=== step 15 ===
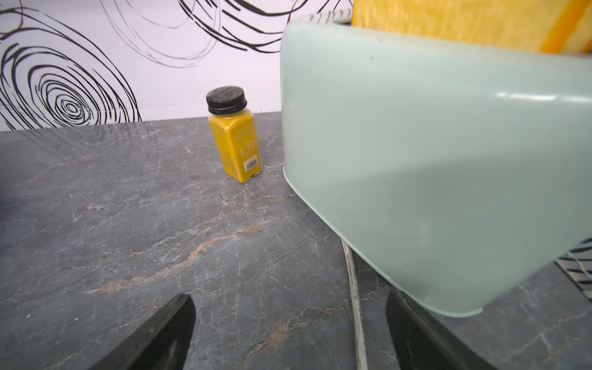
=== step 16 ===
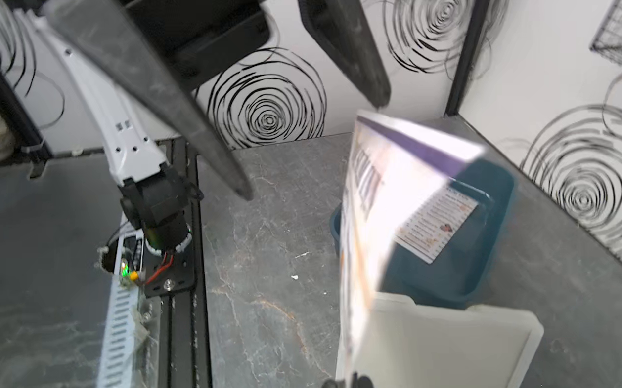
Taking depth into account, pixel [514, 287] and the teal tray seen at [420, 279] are 16.1 centimeters apart.
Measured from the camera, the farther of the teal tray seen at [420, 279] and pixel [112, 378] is the teal tray seen at [420, 279].
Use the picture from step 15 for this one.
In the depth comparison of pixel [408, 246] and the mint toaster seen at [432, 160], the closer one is the mint toaster seen at [432, 160].
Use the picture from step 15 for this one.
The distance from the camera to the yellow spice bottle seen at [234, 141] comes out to 24.2 centimeters.
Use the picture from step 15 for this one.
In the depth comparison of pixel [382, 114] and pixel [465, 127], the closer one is pixel [465, 127].
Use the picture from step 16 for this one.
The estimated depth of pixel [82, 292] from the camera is 52.7 centimeters.
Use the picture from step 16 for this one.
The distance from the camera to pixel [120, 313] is 50.0 centimeters.
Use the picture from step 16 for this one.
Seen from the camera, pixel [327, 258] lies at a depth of 56.6 centimeters.
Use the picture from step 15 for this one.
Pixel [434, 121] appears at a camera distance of 9.6 centimeters.
